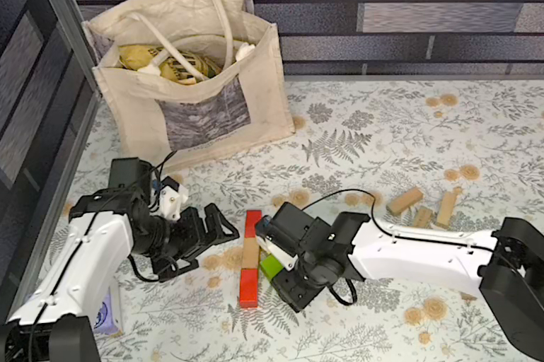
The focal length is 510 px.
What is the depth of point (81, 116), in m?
1.222
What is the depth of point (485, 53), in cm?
123.4
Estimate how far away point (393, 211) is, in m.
0.997
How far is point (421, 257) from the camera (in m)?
0.569
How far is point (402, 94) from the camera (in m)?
1.211
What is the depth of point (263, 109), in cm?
103.2
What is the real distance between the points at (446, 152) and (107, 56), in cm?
69.9
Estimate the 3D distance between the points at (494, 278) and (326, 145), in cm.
64.3
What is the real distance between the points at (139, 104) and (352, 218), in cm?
45.3
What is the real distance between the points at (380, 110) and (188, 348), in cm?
63.3
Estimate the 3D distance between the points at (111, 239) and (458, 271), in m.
0.378
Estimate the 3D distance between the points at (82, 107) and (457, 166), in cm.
85.8
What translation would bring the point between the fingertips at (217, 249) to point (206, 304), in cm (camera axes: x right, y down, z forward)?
-2.6, 10.4, 3.6
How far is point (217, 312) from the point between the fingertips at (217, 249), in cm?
11.7
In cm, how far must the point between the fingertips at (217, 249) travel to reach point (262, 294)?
12.3
